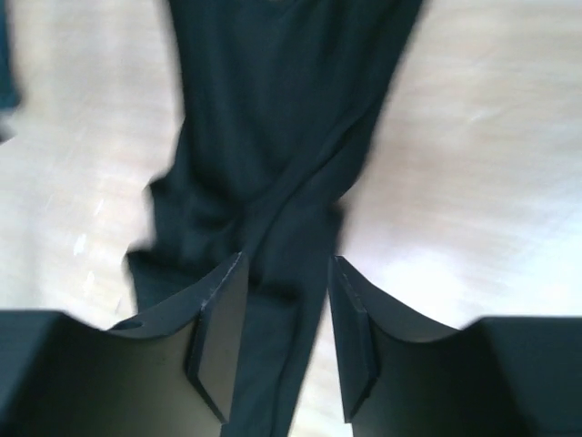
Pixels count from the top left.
Looking at this photo, what's the depth of the surface at (184, 336), in metres? Just the number.
0.062
By how much does the camera's distance to the surface at (406, 56) exceed its distance to the surface at (173, 323), in metres? Just the number.
0.130
Could you figure out which of the surface at (506, 56) and the surface at (1, 307) is farther away?
surface at (1, 307)
Please estimate how far the surface at (506, 56) lies from the surface at (265, 54). Give it in metres. Just the number.
0.141
In this photo, does the surface at (436, 120) lie less than 0.4 m from the point the shot was taken from? Yes or no?
Yes.
Report the depth value at the surface at (265, 54). Give it in metres. Just the number.
0.236
Say how far the surface at (173, 323) is from the surface at (436, 120). Give it in metres. Just the number.
0.184
